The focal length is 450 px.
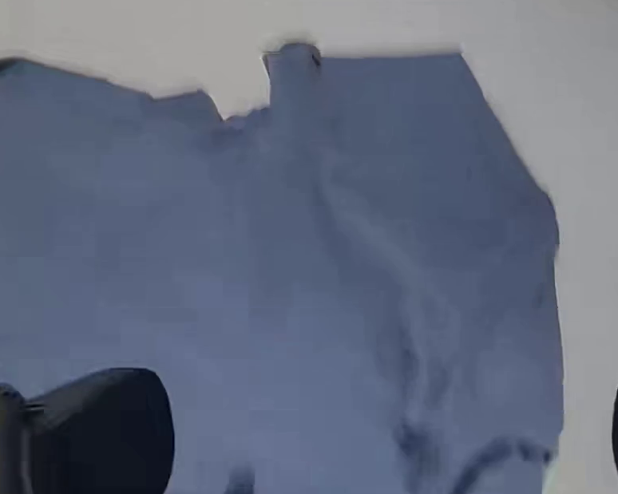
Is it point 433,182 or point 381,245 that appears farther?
point 433,182

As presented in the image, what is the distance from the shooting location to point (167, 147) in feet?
0.968

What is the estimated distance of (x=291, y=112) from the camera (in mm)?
310

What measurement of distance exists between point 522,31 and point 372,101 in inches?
9.33

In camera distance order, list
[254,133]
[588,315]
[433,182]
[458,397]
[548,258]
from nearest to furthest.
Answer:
1. [458,397]
2. [588,315]
3. [548,258]
4. [433,182]
5. [254,133]

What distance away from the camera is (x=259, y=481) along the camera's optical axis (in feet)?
0.546

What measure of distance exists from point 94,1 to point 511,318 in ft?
1.980

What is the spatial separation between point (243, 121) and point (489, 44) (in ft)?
0.853

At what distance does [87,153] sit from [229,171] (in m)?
0.112

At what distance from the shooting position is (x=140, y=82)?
0.356 meters

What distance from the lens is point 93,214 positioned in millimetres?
261

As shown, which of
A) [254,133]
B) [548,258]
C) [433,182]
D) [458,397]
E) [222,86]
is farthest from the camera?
[222,86]

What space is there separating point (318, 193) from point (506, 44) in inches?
11.14

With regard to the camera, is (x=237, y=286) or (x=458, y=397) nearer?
(x=458, y=397)

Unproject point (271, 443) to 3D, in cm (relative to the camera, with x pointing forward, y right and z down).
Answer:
(17.6, -1.8, 8.0)

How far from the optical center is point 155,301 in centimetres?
22.0

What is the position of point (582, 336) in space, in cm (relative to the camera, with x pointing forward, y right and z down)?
(19.2, 12.9, 4.9)

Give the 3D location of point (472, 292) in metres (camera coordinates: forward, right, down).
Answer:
(0.211, 0.078, 0.024)

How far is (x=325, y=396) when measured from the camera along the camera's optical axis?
18.7 centimetres

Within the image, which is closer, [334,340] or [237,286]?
[334,340]

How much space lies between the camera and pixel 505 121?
0.302 meters

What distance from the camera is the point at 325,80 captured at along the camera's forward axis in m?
0.339

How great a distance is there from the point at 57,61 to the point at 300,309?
0.374 m
